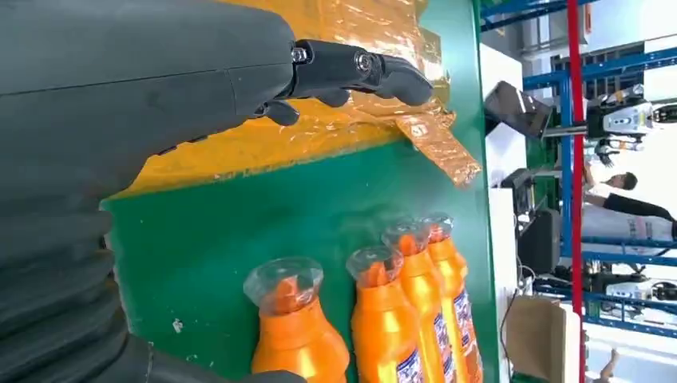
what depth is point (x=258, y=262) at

about 28.7 centimeters

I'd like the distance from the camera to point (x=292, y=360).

about 25.7 centimeters

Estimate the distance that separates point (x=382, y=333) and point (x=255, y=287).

about 15.2 centimeters

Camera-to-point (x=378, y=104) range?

about 41.6 centimeters

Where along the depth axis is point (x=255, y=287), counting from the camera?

about 26.7 centimeters

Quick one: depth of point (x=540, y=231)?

about 105.3 centimeters

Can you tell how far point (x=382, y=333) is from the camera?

about 34.9 centimeters

